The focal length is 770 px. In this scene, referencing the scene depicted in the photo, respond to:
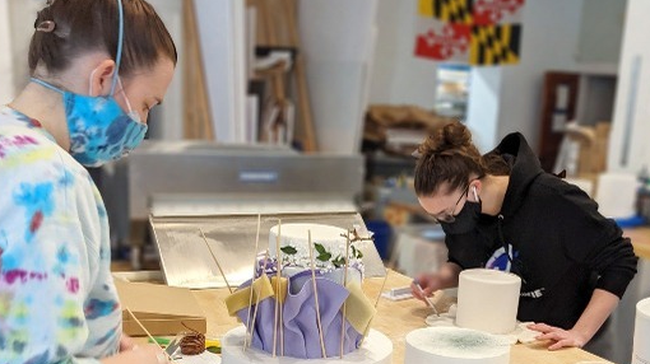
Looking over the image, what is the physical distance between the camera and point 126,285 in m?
1.49

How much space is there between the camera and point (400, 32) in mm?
5324

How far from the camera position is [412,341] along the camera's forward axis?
1.21 meters

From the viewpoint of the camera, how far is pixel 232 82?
9.62ft

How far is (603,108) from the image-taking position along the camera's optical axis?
591 centimetres

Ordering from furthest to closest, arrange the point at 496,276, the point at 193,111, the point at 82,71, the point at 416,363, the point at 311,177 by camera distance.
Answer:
the point at 193,111
the point at 311,177
the point at 496,276
the point at 416,363
the point at 82,71

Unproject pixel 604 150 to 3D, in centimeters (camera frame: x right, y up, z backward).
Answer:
(170, 19, -461)

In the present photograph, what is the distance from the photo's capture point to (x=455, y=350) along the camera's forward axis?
119 centimetres

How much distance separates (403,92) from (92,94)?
4.58m

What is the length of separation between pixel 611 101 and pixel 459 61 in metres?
1.64

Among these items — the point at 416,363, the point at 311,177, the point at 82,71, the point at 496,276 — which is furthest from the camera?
the point at 311,177

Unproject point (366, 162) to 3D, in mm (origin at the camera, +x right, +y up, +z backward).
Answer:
(173, 81, -3182)

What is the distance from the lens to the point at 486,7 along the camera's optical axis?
478cm

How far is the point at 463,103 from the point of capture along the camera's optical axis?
5206mm

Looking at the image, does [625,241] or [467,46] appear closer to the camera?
[625,241]

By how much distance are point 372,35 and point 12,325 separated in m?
3.53

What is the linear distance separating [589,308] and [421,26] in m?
4.10

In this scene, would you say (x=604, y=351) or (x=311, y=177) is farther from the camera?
(x=311, y=177)

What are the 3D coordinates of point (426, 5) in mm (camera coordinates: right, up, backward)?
(698, 1212, -5300)

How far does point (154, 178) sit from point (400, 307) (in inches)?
24.6

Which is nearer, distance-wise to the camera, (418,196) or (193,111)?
(418,196)

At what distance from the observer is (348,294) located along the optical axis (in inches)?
48.2

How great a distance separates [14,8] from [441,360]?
0.80 m
